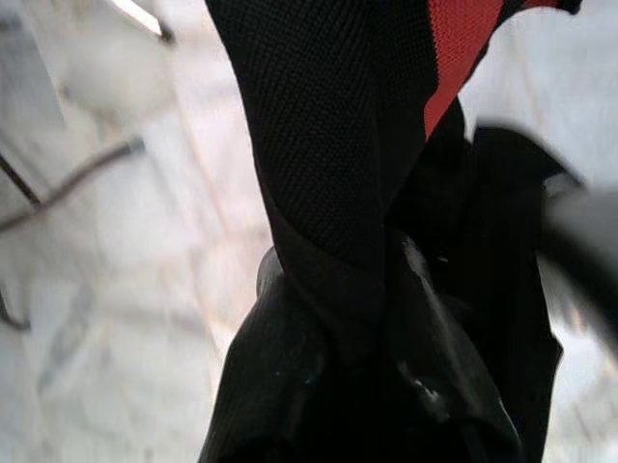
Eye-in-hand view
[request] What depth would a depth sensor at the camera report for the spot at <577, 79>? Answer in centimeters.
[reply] 53.0 cm
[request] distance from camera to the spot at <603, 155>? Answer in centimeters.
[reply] 53.2 cm
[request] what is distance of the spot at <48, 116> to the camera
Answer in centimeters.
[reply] 87.7 cm
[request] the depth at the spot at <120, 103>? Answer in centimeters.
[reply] 80.8 cm
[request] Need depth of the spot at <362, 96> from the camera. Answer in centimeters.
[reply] 5.5 cm
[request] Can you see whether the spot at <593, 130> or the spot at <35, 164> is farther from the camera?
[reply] the spot at <35, 164>
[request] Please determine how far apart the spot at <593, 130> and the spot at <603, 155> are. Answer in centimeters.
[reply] 3.7 cm
